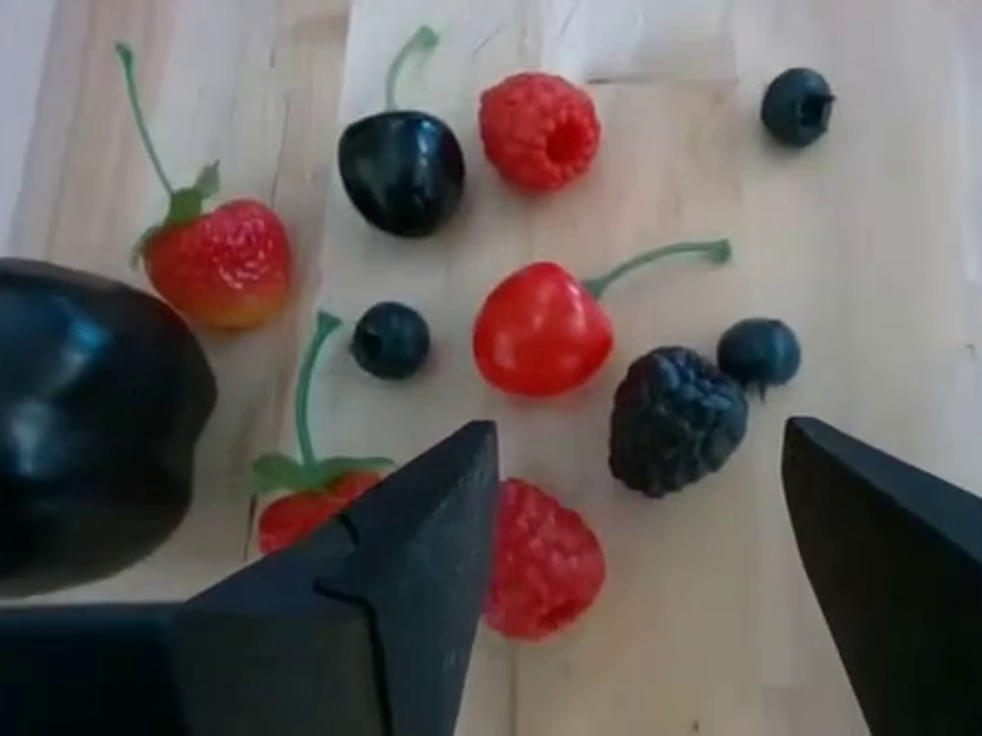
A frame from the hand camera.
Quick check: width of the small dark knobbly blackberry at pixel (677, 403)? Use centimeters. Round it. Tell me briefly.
Looks like 2 centimetres.
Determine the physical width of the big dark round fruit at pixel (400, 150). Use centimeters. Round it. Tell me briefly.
Looks like 2 centimetres.
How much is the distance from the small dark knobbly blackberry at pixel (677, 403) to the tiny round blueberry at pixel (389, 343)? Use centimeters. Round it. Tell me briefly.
Approximately 6 centimetres.
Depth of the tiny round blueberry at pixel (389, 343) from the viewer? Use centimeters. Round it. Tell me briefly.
14 centimetres from the camera.
